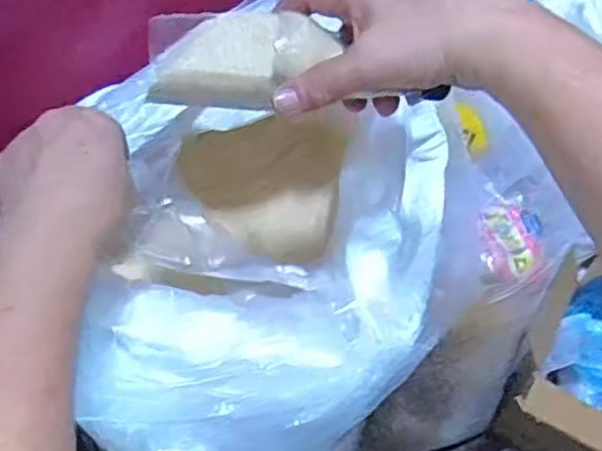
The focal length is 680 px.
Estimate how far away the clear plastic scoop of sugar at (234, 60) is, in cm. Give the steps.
Endpoints: (148, 95), (342, 47)
Actual size ~ 11.4 cm
Size in the image = sqrt((342 - 148)**2 + (95 - 47)**2) = 200 px
Distance = focal length * actual size / size in the image = 680 * 11.4 / 200 = 38.8 cm
